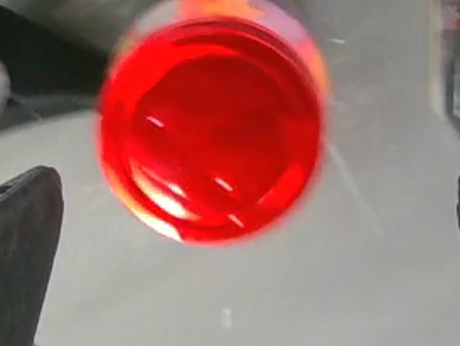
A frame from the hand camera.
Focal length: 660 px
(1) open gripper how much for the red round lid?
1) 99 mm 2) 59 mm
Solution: 2)
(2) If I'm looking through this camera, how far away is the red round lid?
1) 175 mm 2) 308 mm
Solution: 1)
